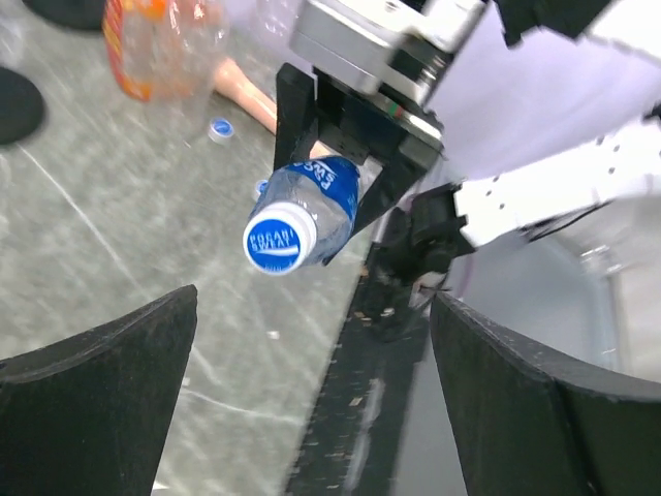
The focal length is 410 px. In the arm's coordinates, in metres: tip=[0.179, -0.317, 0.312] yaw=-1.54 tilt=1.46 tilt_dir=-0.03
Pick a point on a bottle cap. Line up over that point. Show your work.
Bottle cap: pixel (281, 235)
Spot straight below the gripper: (180, 419)
Gap right in the picture ≈ -0.009 m (measured in the arm's xy plane; from this camera angle, the point appears right of the landing spot)
Gap up in the picture ≈ 0.036 m
Picture right, in the arm's axes = (cos(yaw), sin(yaw)) = (cos(-1.54), sin(-1.54)) = (0.031, -1.000)
Picture up, in the arm's axes = (-sin(yaw), cos(yaw)) = (1.000, 0.031)
Move = gap right · picture right + gap up · picture up = -0.009 · (0.031, -1.000) + 0.036 · (1.000, 0.031) = (0.036, 0.010) m
Target = tip + move = (0.179, -0.317) + (0.036, 0.010) = (0.215, -0.307) m
Length of the move = √(0.036² + 0.010²) = 0.037 m
Lined up before the move (within 0.02 m)? 0.037 ≥ 0.02, so no
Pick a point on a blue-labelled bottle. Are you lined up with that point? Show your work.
Blue-labelled bottle: pixel (304, 212)
Spot straight below the gripper: (180, 419)
Gap right in the picture ≈ 0.002 m
Gap up in the picture ≈ 0.053 m
Picture right, in the arm's axes = (cos(yaw), sin(yaw)) = (cos(-1.54), sin(-1.54)) = (0.031, -1.000)
Picture up, in the arm's axes = (-sin(yaw), cos(yaw)) = (1.000, 0.031)
Move = gap right · picture right + gap up · picture up = 0.002 · (0.031, -1.000) + 0.053 · (1.000, 0.031) = (0.053, 0.000) m
Target = tip + move = (0.179, -0.317) + (0.053, 0.000) = (0.232, -0.317) m
Length of the move = √(0.053² + 0.000²) = 0.053 m
Lined up (within 0.02 m)? 0.053 ≥ 0.02, so no
